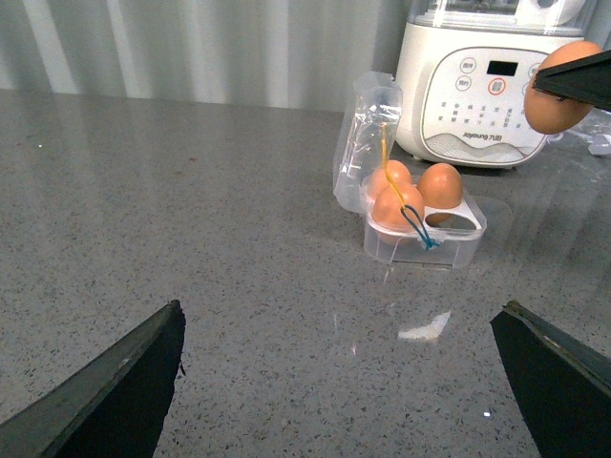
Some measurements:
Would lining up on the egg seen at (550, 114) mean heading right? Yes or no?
yes

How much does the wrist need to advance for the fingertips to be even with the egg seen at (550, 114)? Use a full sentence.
Looking down the gripper's axis, the fingertips are behind the egg seen at (550, 114) by 163 mm.

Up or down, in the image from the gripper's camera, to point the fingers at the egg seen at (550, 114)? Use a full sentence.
From the wrist cam's viewpoint, getting the tool on the egg seen at (550, 114) means going up.

